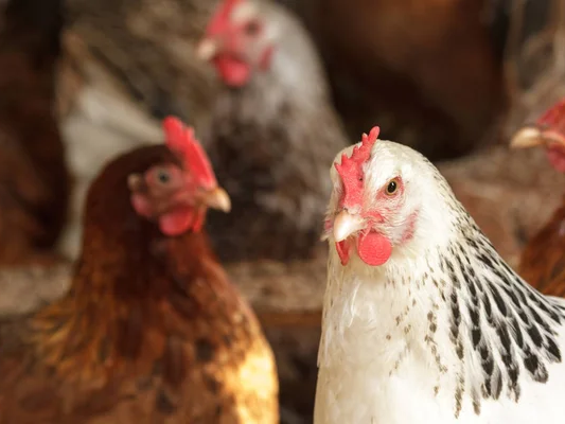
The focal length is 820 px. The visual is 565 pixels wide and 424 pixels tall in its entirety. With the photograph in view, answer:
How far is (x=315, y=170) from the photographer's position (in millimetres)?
2258

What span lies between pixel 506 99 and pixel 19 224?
1659 mm

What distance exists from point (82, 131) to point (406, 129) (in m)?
1.25

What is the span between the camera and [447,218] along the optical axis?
0.93 metres

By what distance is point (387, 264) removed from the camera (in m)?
0.92

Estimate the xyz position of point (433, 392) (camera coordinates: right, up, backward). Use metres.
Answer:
(0.17, -0.20, -0.92)

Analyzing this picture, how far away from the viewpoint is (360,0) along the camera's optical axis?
3.10 meters

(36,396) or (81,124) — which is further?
(81,124)

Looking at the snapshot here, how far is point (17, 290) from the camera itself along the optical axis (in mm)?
2024

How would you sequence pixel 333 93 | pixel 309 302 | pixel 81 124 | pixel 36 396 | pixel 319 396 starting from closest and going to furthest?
pixel 319 396, pixel 36 396, pixel 309 302, pixel 81 124, pixel 333 93

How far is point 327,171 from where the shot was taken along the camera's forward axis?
2.27 metres

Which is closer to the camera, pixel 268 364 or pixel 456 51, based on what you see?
pixel 268 364

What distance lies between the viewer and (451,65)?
3040mm

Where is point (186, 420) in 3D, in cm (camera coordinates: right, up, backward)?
(-16, -34, -135)

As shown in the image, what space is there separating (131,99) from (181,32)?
285 mm

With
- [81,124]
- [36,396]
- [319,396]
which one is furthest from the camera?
[81,124]

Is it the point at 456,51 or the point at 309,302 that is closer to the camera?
the point at 309,302

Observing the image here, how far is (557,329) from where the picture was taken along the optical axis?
99 centimetres

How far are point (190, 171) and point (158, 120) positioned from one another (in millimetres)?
1368

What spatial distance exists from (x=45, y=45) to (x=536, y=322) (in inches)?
100

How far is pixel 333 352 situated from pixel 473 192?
1.35m

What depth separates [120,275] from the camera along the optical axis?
140cm

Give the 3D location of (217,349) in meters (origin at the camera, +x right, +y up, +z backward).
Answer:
(-0.11, -0.24, -1.41)
